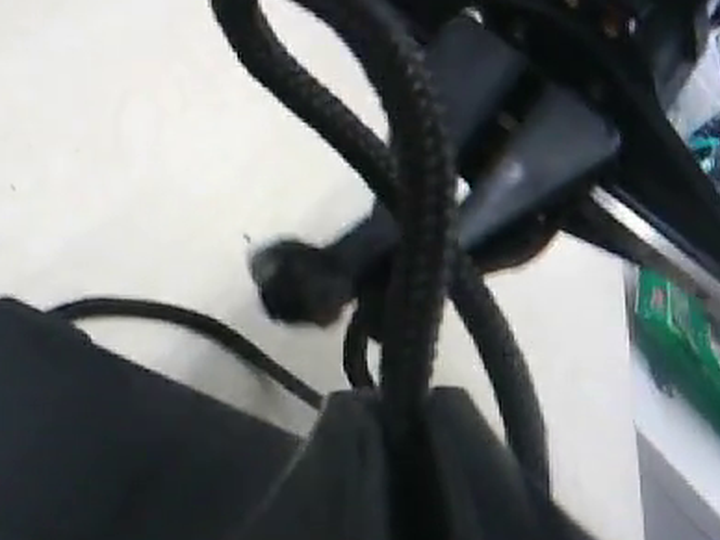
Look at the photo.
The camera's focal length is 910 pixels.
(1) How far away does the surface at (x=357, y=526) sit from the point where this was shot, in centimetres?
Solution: About 8.1 cm.
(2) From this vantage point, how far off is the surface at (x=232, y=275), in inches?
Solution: About 16.3 in.
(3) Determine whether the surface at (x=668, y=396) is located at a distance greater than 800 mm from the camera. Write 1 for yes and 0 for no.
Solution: 1
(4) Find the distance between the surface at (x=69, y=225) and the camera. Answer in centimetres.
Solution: About 36.1 cm.
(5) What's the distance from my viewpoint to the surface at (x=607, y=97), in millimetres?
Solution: About 253 mm.
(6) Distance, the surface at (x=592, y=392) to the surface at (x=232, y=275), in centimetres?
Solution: About 30.2 cm.
